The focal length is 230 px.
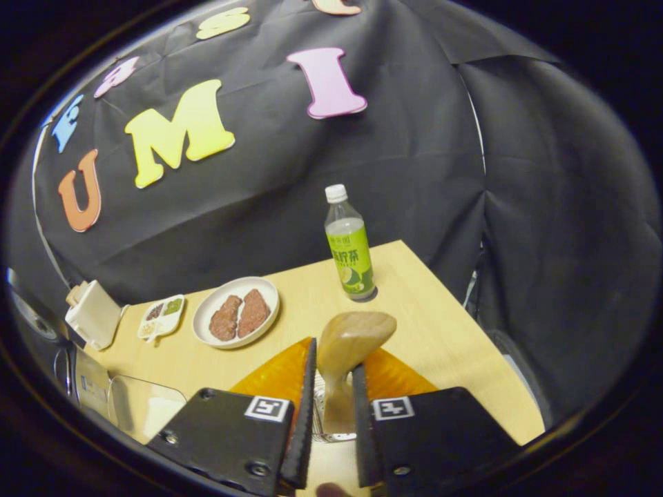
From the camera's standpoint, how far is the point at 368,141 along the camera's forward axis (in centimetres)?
56.6

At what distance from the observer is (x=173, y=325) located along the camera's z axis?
40.0 centimetres

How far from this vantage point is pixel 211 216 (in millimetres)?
590

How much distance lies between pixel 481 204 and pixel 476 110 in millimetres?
397

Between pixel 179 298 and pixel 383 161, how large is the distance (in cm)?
73.0

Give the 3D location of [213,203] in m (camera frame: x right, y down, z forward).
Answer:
(-0.349, -0.151, 0.578)

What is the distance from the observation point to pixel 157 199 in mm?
524

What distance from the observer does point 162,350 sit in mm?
342

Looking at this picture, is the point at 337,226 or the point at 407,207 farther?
the point at 407,207

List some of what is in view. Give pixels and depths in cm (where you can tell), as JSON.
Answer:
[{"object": "wire chopstick holder", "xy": [322, 422]}, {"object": "wooden table", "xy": [427, 324], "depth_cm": 29.7}, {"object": "wooden spoon", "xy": [353, 335]}, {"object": "clear box", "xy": [144, 407]}, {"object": "small divided dish", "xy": [161, 317], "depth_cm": 42.7}, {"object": "green bottle", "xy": [350, 248], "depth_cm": 33.4}]

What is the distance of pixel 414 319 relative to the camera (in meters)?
0.315

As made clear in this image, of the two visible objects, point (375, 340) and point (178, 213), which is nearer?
point (375, 340)

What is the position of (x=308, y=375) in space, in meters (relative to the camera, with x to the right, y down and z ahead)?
(-0.012, 0.072, 0.093)

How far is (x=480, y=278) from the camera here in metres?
0.801

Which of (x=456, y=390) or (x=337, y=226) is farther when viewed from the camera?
(x=337, y=226)

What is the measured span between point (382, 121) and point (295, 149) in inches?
10.73

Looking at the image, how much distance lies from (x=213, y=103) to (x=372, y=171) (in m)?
0.546

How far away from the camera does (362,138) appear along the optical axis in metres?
0.562
